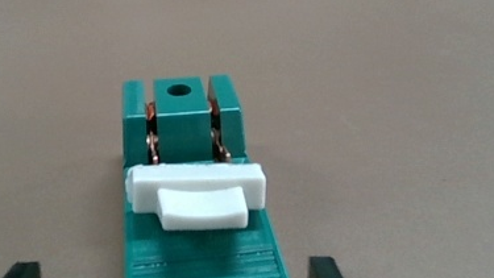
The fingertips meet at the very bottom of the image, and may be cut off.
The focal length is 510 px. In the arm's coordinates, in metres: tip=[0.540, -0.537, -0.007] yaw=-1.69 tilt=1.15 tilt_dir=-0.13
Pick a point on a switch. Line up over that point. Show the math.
Switch: at (200, 266)
Going straight down, the gripper lands at: (176, 274)
Gap right in the picture ≈ 0.008 m
Gap up in the picture ≈ -0.023 m
Picture right, in the arm's axes = (cos(yaw), sin(yaw)) = (cos(-1.69), sin(-1.69)) = (-0.119, -0.993)
Picture up, in the arm's axes = (-sin(yaw), cos(yaw)) = (0.993, -0.119)
Move = gap right * picture right + gap up * picture up = 0.008 * (-0.119, -0.993) + (-0.023) * (0.993, -0.119) = (-0.024, -0.005) m
Target = tip + move = (0.540, -0.537) + (-0.024, -0.005) = (0.516, -0.542) m
Length of the move = sqrt((-0.024)^2 + (-0.005)^2) = 0.025 m
Lined up before moving (within 0.02 m)? 0.025 >= 0.02, so no
